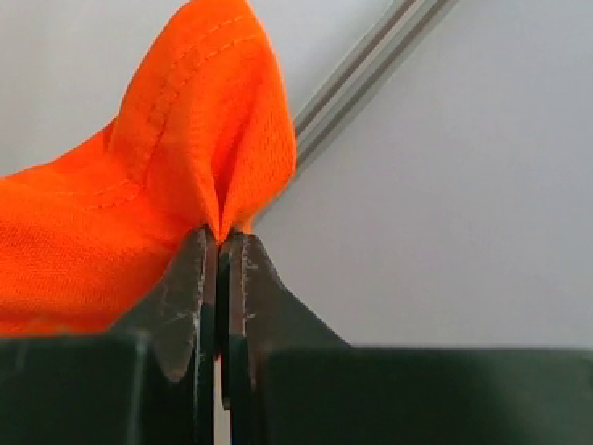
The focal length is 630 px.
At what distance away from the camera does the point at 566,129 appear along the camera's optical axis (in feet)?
1.52

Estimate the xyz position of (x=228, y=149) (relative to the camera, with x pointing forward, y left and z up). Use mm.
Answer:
(141, 16, 17)

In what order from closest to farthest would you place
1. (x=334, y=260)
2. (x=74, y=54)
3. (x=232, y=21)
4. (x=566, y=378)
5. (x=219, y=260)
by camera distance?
(x=566, y=378) < (x=219, y=260) < (x=232, y=21) < (x=74, y=54) < (x=334, y=260)

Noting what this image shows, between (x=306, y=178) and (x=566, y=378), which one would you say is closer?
(x=566, y=378)

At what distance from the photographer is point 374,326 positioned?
568 mm

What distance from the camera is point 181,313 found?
0.301ft

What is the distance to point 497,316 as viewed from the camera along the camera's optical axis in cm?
48.5

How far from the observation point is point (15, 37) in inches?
17.88

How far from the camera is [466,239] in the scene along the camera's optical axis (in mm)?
513

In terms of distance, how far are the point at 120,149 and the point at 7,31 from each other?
35.6 cm

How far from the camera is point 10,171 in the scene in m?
0.56

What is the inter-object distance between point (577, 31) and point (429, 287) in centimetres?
22.4

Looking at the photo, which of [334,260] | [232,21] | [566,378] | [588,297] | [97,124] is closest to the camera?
[566,378]

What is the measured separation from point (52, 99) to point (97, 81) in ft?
0.14

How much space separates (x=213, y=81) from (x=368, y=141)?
0.47 m

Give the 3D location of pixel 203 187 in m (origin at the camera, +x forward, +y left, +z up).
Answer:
(0.135, 0.020, 0.008)

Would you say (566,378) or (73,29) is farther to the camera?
(73,29)

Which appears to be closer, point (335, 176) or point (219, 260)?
point (219, 260)

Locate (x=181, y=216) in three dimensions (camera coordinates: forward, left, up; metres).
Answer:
(0.146, 0.027, 0.001)

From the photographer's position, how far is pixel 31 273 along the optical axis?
0.464ft

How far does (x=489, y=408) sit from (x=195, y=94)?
11.9 cm

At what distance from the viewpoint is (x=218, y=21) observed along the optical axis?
149mm

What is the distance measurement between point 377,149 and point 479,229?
134mm
